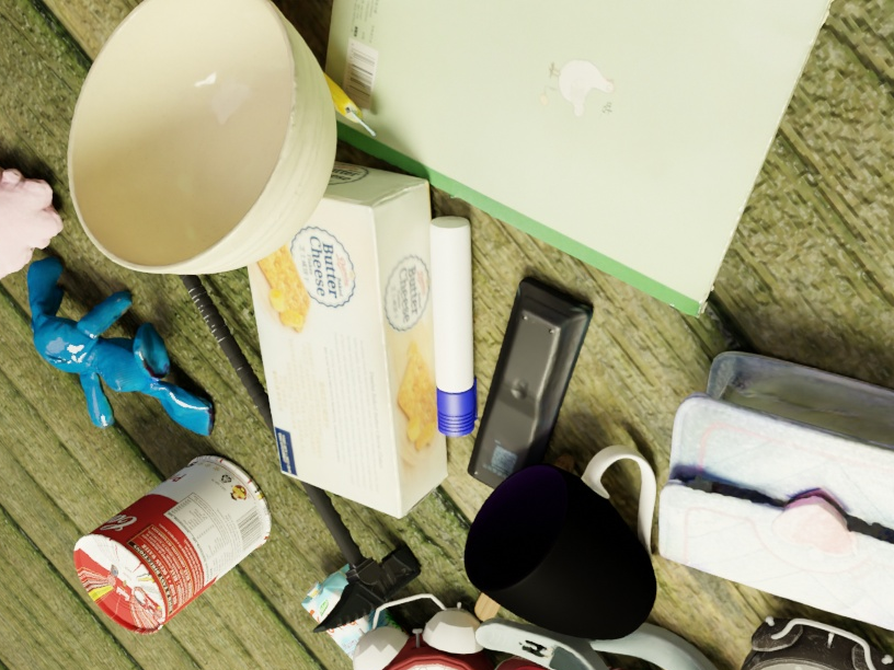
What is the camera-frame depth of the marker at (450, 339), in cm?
59.9
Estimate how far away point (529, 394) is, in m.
0.590
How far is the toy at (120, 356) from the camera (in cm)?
73.7
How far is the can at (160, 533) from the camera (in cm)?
76.0
